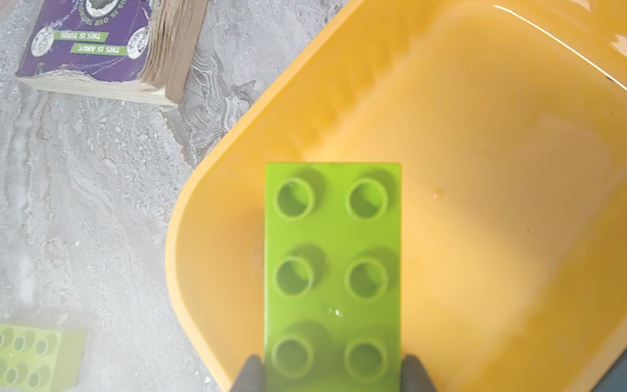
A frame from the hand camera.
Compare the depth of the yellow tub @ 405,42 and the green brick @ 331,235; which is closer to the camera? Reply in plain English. It looks like the green brick is nearer.
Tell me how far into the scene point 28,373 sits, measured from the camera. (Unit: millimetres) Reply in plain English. It's 239 mm away.
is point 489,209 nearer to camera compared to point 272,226 No.
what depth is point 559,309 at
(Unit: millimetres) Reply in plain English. Looks like 175 mm.
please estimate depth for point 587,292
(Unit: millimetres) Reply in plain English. Around 165 mm.
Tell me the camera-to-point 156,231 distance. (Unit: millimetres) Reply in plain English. I'd say 261 mm.
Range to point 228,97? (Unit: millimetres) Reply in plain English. The depth is 265 mm.
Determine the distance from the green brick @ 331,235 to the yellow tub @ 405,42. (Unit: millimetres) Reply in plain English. 172 mm or so.
